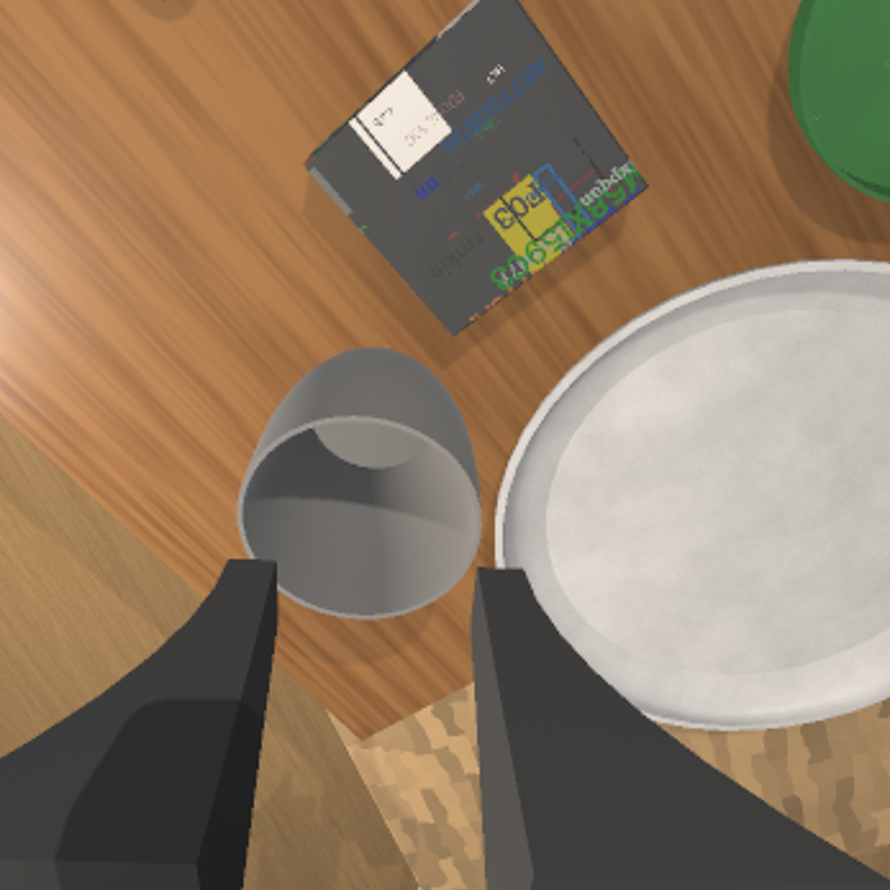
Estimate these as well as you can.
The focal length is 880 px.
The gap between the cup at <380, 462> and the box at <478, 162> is 1.5 centimeters.
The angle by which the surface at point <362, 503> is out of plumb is 14 degrees.
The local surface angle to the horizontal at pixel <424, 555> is 87 degrees.
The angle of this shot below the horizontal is 61 degrees.
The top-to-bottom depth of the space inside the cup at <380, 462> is 8.0 centimeters.
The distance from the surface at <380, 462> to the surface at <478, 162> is 13.1 centimeters.
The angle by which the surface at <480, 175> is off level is 0 degrees.
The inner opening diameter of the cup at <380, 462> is 7.6 centimeters.
